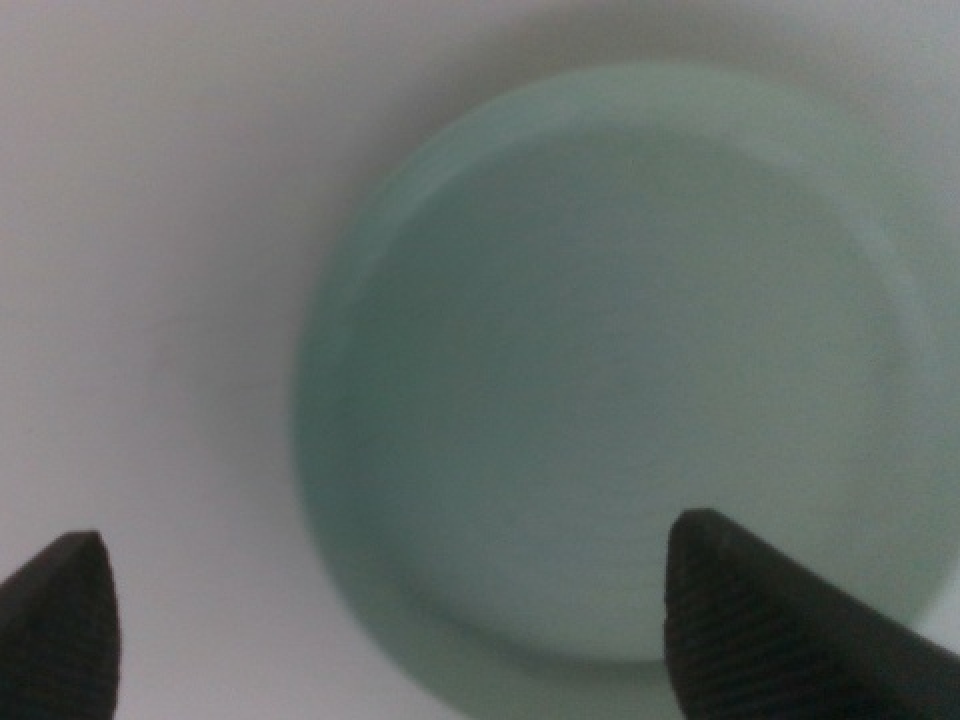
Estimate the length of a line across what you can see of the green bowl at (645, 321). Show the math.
Actual size ≈ 18.8 cm
Edge pixels: (311, 523), (958, 252)
Size in the image = √((958 - 311)² + (523 - 252)²) = 701 px
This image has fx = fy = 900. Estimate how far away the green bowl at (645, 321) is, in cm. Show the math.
Distance from the camera = focal length × actual size / size in the image = 900 × 18.8 / 701 = 24.1 cm
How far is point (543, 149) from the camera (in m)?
0.235
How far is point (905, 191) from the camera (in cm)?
24.0
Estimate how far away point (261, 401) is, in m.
0.242
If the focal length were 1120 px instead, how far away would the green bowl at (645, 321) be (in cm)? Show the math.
Distance from the camera = focal length × actual size / size in the image = 1120 × 18.8 / 701 = 30.0 cm
